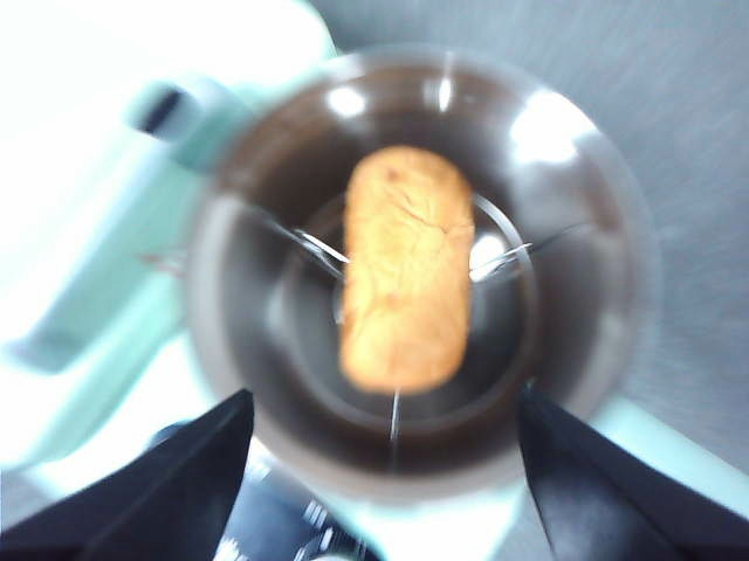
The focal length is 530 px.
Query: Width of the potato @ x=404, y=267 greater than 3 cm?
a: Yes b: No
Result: a: Yes
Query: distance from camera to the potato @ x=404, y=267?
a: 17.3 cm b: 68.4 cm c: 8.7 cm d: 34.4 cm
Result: a: 17.3 cm
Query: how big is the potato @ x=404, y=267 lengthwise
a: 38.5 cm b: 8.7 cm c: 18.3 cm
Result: b: 8.7 cm
